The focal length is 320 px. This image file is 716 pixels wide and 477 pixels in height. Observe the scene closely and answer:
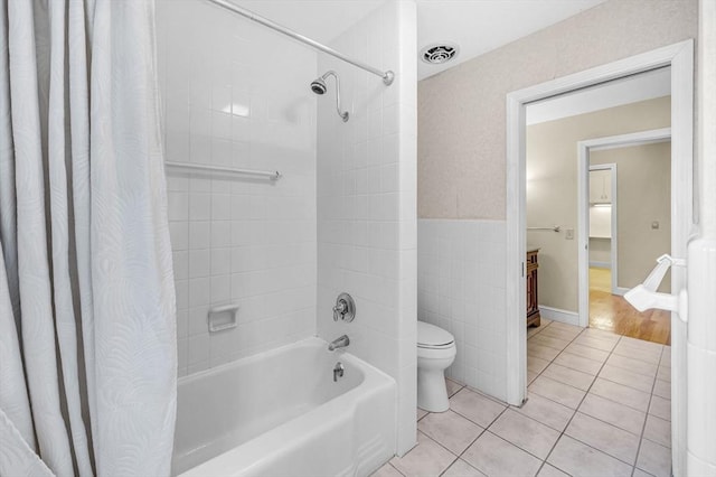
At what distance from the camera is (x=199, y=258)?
1.60m

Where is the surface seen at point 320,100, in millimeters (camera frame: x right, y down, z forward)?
(-235, -868, 1983)

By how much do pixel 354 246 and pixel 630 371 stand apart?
232 centimetres

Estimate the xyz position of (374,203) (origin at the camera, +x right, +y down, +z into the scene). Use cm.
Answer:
(8, -18, 161)

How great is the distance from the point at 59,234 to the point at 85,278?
0.11m

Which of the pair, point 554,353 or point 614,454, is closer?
point 614,454

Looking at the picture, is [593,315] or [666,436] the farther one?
[593,315]

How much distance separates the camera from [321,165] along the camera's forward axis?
6.51 ft

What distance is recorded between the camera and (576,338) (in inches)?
116

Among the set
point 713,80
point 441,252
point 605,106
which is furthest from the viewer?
point 605,106

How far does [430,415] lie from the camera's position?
1.88 meters

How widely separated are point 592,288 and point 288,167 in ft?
17.0

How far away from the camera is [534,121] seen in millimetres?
3592

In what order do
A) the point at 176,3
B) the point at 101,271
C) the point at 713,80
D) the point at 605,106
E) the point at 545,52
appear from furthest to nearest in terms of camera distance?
the point at 605,106 → the point at 545,52 → the point at 176,3 → the point at 101,271 → the point at 713,80

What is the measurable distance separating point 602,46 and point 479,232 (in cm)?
115

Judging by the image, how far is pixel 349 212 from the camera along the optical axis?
1.78 m

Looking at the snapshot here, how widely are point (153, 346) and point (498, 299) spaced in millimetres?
1876

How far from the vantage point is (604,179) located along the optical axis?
5.34m

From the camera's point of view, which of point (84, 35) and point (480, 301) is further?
point (480, 301)

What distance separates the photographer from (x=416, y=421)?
5.53 feet

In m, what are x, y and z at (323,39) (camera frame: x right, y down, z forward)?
(-0.21, -1.20, 1.91)

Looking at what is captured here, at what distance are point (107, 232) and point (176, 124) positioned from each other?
3.28 ft

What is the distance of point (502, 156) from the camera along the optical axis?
1.98 meters
